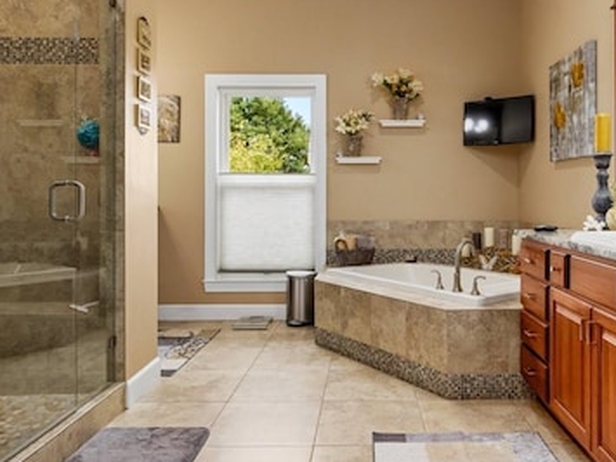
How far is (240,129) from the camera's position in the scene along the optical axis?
16.7 ft

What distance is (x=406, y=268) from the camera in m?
4.59

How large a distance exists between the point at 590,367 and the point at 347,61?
3503 mm

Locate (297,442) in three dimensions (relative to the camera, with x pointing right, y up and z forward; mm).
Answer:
(-32, -939, 2561)

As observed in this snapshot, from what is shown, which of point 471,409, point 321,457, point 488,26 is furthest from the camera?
point 488,26

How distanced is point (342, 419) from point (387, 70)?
123 inches

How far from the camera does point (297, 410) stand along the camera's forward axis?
9.60 feet

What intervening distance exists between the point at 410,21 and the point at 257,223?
225cm

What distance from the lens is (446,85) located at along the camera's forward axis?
15.6ft

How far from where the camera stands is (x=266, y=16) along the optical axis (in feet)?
16.0

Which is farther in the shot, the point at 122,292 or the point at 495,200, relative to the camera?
the point at 495,200

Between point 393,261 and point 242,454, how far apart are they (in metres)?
2.63

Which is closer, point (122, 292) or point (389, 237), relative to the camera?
point (122, 292)

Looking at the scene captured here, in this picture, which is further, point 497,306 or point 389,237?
point 389,237

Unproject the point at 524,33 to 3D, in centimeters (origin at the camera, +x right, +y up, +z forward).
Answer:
(188, 170, 451)

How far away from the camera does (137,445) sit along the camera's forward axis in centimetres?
262

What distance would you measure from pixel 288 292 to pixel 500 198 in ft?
6.65

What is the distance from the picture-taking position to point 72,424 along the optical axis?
2585 millimetres

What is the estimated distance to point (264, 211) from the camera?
5.05m

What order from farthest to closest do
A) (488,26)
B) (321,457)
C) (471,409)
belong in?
(488,26)
(471,409)
(321,457)

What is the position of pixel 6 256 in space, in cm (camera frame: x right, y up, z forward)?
(-147, -12, 295)

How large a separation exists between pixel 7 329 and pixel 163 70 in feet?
9.15

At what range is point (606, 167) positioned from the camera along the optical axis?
2626 mm
